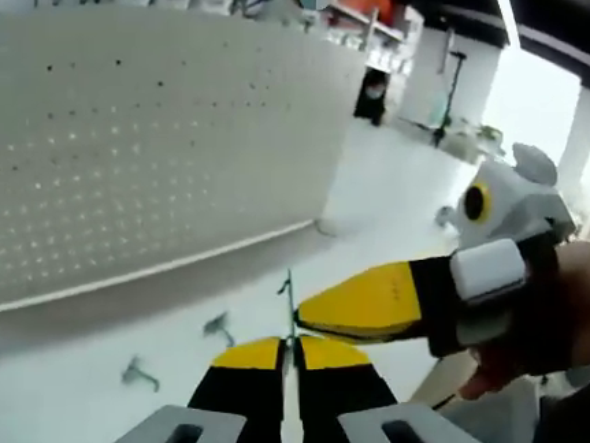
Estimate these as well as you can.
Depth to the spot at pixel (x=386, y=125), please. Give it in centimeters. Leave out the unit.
200.5

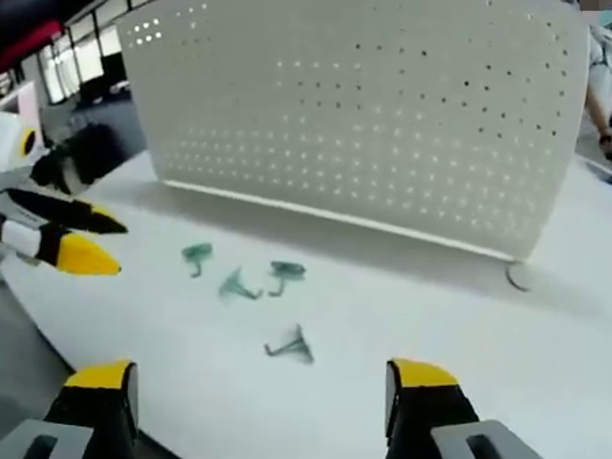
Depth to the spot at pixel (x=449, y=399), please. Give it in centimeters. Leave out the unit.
6.9

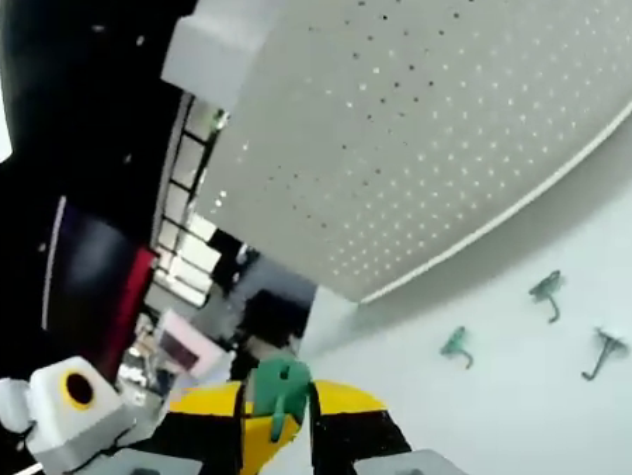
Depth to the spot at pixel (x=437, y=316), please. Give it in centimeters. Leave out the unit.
38.3

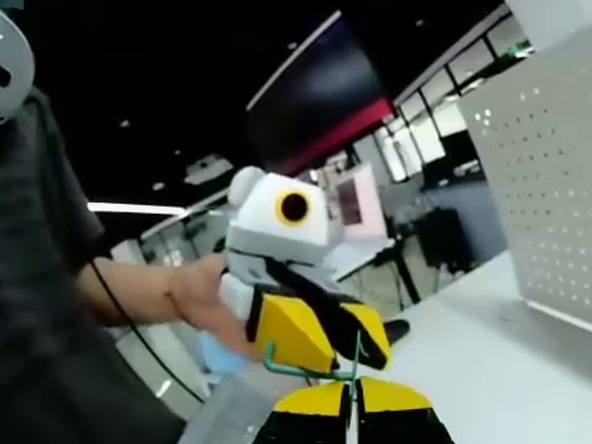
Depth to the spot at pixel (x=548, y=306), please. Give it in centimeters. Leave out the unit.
32.8

